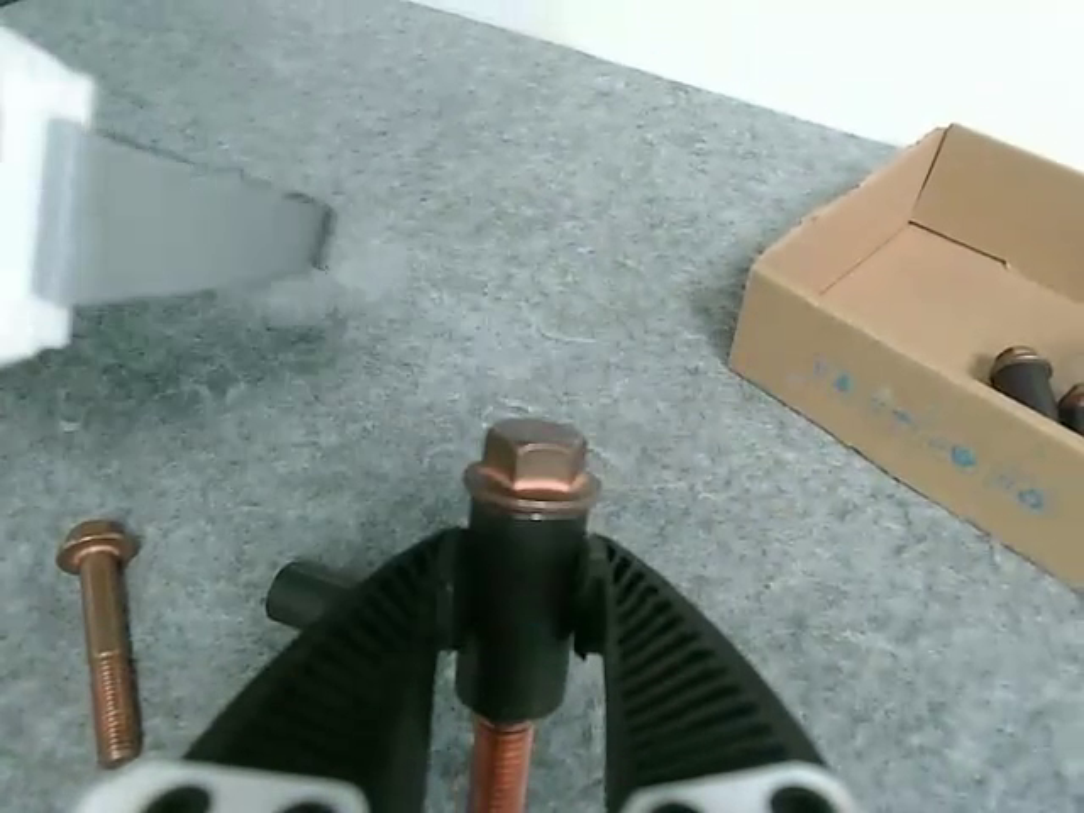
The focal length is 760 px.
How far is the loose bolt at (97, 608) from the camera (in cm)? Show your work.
Real size ≈ 7.4 cm
Endpoints: (96, 520), (101, 766)
Size in the image = sqrt((101 - 96)^2 + (766 - 520)^2) = 246 px
Distance from the camera = focal length * real size / size in the image = 760 * 7.4 / 246 = 22.9 cm
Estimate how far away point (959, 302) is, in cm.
33.5
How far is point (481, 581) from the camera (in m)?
0.115
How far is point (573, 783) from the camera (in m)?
0.198
